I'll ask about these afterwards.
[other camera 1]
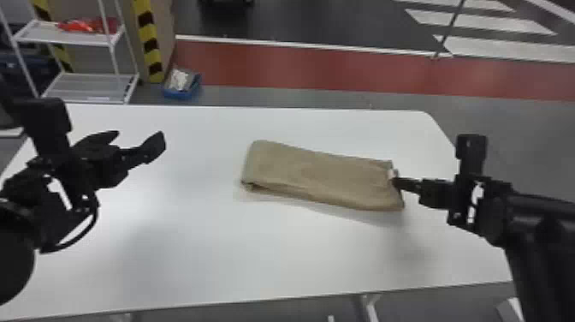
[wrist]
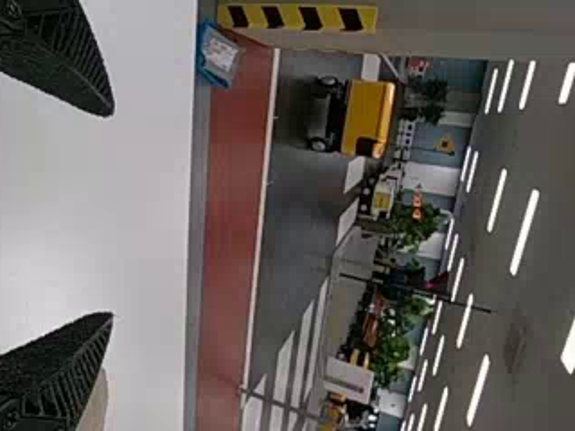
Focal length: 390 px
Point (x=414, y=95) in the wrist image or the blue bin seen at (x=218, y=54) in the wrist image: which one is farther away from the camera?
Point (x=414, y=95) in the wrist image
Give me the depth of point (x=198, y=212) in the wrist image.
Approx. 2.27 meters
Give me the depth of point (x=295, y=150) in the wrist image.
Approx. 3.84 meters
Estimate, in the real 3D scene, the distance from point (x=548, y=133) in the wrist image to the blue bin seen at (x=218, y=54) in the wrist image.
Approx. 5.58 meters
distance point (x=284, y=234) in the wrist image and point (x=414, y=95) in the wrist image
Approx. 11.87 meters
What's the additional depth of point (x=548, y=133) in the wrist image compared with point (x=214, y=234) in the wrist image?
Approx. 3.15 meters
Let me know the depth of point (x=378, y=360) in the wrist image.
Approx. 10.55 meters
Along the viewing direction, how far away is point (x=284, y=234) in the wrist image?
Approx. 4.01 meters
